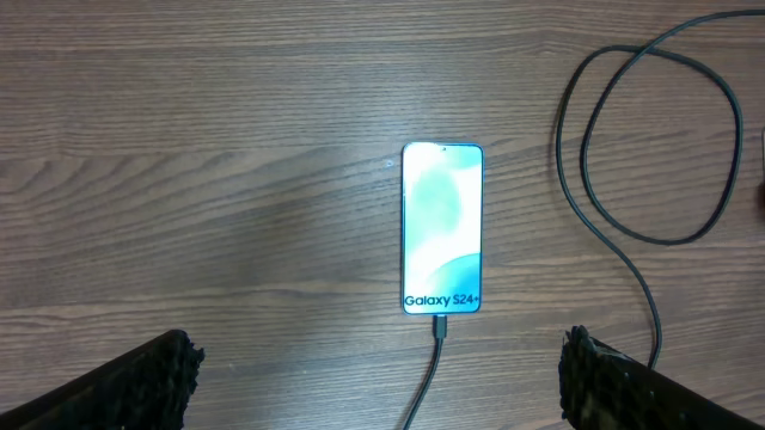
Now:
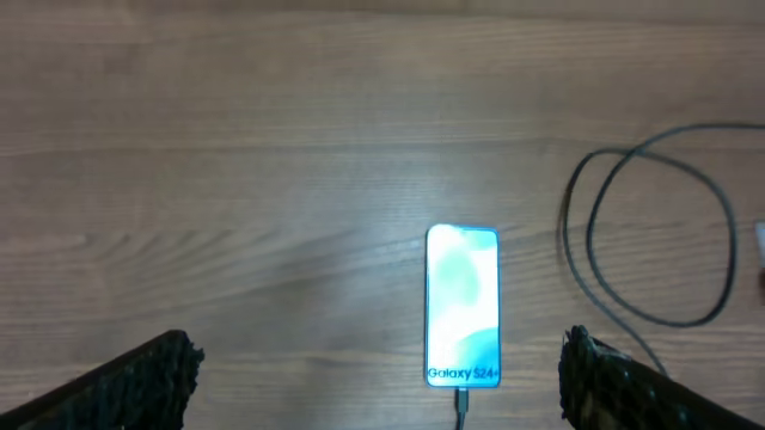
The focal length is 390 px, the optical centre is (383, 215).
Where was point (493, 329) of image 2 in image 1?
[474, 253]
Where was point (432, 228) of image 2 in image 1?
[408, 146]
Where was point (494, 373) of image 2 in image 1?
[474, 298]
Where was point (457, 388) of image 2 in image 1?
[435, 315]
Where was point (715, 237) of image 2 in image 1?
[719, 147]
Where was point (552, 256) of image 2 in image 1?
[542, 173]
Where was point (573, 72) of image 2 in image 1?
out of view
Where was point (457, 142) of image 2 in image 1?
[438, 39]
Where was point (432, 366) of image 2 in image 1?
[409, 294]
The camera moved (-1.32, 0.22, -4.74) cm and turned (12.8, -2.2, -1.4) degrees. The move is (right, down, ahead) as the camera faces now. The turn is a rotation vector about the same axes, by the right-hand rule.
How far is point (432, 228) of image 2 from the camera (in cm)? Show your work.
In image 1: (408, 146)
Lens distortion: small
With the camera's turn undone = (408, 146) rotated by (-12.8, 2.2, 1.4) degrees = (423, 235)
Parallax in x = 423 - 432 = -9 px, too small to triangulate
Depth by eye ≈ 40.3 cm
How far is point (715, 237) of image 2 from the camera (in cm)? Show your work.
In image 1: (719, 147)
Lens distortion: small
With the camera's turn undone = (719, 147) rotated by (-12.8, 2.2, 1.4) degrees = (742, 243)
Parallax in x = 742 - 715 = 27 px
Pixels from centre = 742 - 383 = 359 px
Depth = (focal length · move right - pixels from centre · move ahead) / parallax = (390 · (-1.32) - 359 · (-4.74)) / 27 = (-514.8 - (-1701.66)) / 27 = 1186.86 / 27 = 44.0 cm
